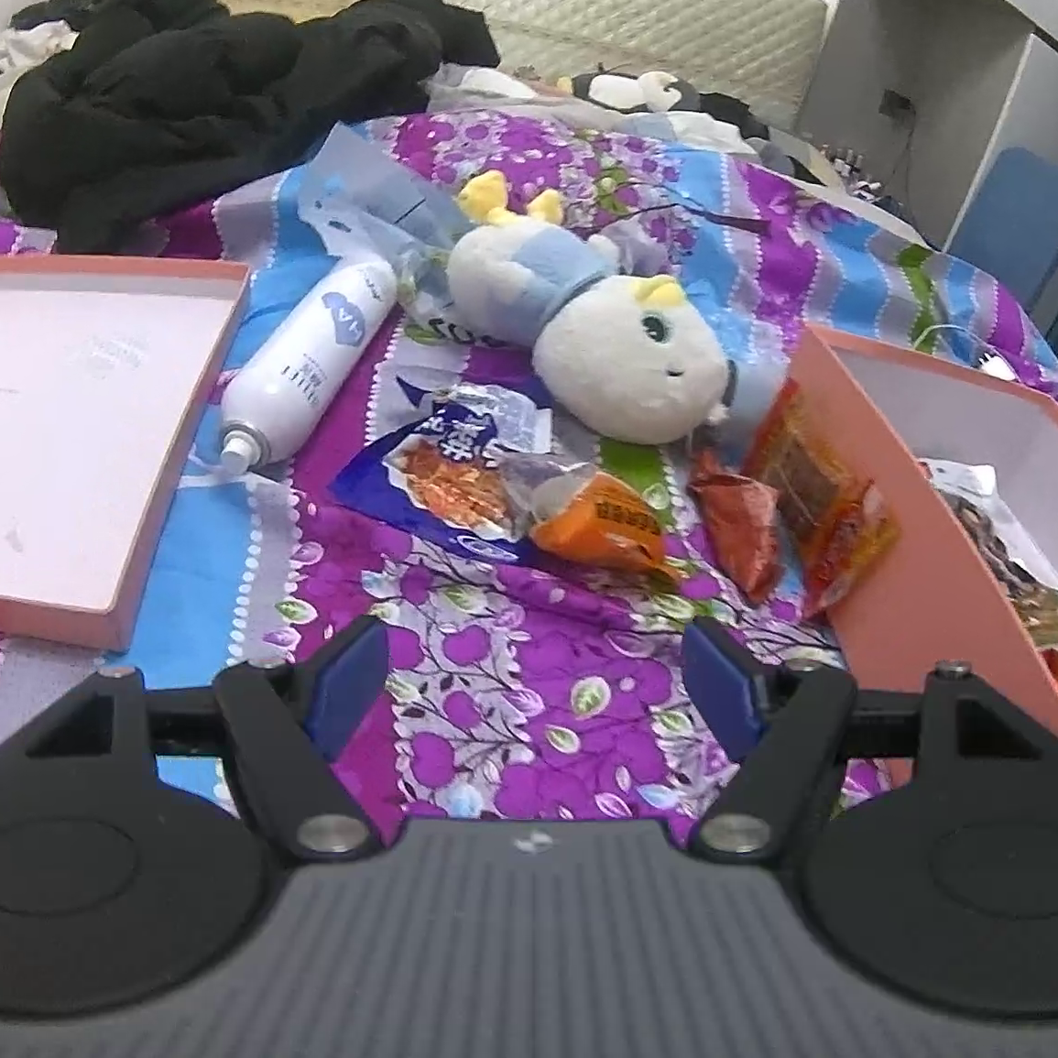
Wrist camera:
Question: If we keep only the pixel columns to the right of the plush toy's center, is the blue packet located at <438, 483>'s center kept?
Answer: no

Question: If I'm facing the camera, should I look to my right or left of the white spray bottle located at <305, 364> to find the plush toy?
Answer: left

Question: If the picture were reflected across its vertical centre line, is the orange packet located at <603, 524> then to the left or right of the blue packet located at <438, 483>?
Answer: left

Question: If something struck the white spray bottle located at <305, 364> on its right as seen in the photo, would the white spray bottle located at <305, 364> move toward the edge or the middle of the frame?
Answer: the edge

